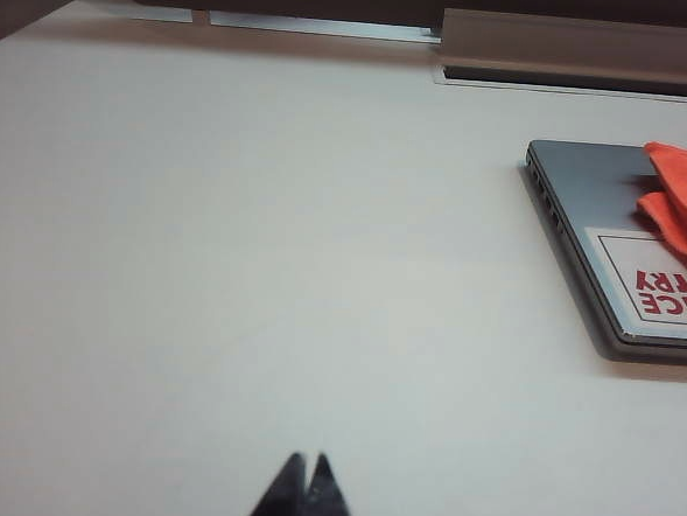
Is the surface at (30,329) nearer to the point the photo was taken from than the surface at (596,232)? yes
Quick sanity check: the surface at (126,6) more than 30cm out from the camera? yes
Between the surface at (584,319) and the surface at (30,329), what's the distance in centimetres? 30.0cm
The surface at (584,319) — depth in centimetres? 30.1cm
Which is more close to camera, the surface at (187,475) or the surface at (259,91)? the surface at (187,475)
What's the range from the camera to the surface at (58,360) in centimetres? 26.3cm
